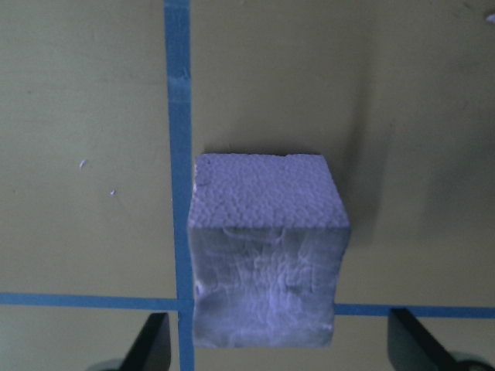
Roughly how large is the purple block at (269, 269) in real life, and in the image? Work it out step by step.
Physical span ~ 8.2 cm
Edges: (269, 154), (269, 346)
Span in the image = 346 - 154 = 192 px
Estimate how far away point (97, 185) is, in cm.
17.7
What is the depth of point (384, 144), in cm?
16.8
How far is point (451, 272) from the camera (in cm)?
21.0
